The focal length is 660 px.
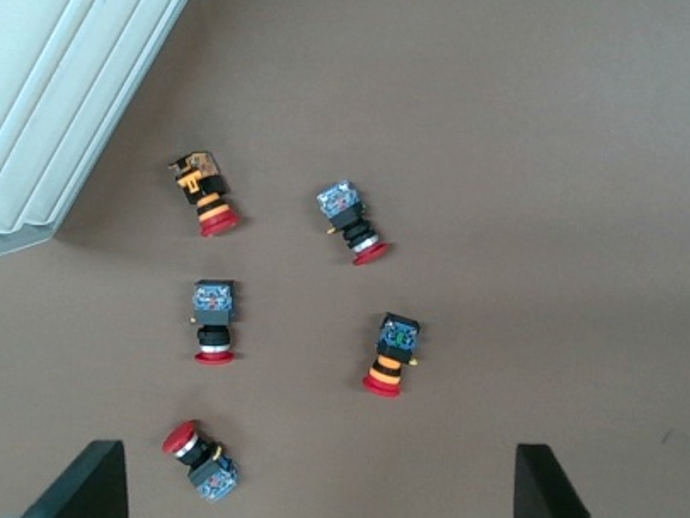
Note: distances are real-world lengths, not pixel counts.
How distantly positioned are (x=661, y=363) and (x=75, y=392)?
23.29 inches

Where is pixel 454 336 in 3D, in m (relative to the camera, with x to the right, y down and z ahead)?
(0.109, 0.077, 0.660)

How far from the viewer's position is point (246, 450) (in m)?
0.68

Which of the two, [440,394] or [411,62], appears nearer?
[411,62]

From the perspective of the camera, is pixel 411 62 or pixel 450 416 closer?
pixel 411 62

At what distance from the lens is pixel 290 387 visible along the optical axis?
26.32 inches

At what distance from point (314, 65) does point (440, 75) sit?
120mm

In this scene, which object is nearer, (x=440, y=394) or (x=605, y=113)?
(x=605, y=113)

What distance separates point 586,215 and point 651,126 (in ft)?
0.35

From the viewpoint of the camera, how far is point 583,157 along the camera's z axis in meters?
0.63

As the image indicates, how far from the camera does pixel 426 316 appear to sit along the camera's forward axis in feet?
2.15

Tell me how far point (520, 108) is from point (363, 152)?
15.6 centimetres

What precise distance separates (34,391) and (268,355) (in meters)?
0.24

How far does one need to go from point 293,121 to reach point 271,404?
0.923 feet

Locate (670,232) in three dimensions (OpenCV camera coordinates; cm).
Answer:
(32.3, -2.6, 64.4)

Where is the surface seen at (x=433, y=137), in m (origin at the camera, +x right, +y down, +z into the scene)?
(0.085, -0.117, 0.628)

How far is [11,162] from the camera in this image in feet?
1.55

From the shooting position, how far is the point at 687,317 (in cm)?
65.8

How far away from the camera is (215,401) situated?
0.67 m

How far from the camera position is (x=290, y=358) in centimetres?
66.3

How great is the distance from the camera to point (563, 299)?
25.76 inches
